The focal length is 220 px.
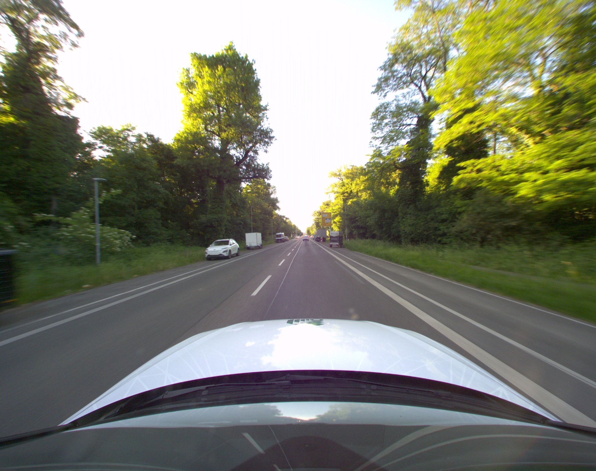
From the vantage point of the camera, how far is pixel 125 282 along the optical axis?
9071mm

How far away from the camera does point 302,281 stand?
750 centimetres

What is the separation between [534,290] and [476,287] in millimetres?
1221

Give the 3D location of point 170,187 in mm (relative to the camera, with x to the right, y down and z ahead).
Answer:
(-17223, -5984, 29046)

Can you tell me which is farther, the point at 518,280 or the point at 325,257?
the point at 325,257

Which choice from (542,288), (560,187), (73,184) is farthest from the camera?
(73,184)

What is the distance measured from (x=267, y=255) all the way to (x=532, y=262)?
51.9 ft

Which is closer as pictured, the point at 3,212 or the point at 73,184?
the point at 3,212

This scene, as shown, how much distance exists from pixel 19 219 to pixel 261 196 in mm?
49334

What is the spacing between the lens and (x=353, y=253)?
19.8 meters

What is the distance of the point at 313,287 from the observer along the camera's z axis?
6.61 m

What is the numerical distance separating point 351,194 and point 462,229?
41482mm

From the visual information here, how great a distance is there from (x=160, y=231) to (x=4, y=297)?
22.0 metres

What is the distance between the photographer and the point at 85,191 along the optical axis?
61.2ft

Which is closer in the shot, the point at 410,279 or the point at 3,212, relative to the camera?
the point at 410,279

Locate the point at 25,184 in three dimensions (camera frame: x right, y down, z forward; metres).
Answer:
(-22.77, -4.06, 18.35)

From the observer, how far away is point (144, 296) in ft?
20.9

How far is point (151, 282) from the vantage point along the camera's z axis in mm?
8810

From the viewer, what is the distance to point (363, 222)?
133ft

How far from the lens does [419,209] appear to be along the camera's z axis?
2139cm

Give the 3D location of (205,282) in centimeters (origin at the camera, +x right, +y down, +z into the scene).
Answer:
(-348, 174, 805)

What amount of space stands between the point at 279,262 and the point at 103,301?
836 centimetres

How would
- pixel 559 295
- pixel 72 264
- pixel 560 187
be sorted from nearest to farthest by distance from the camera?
pixel 559 295
pixel 72 264
pixel 560 187
